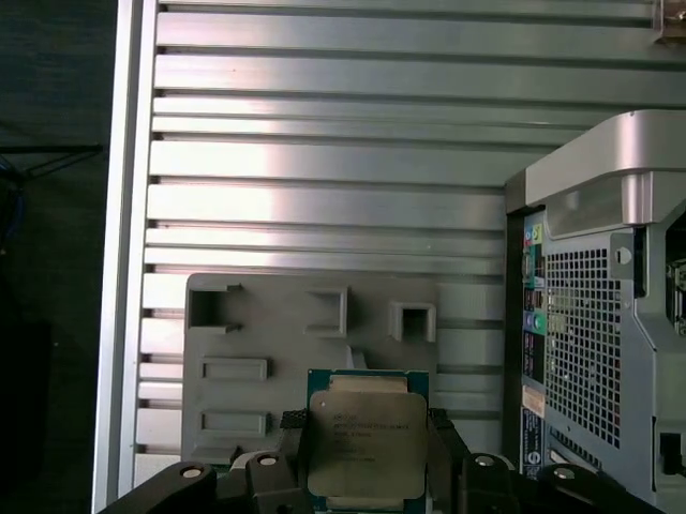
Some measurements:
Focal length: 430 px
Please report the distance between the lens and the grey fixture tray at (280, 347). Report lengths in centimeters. 36.7 cm
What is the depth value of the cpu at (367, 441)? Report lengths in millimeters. 151 mm
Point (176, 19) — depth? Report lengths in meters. 0.386 m
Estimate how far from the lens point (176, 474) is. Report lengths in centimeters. 10.0 cm
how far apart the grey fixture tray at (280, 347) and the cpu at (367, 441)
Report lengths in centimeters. 22.5 cm
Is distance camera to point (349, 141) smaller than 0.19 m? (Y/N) N
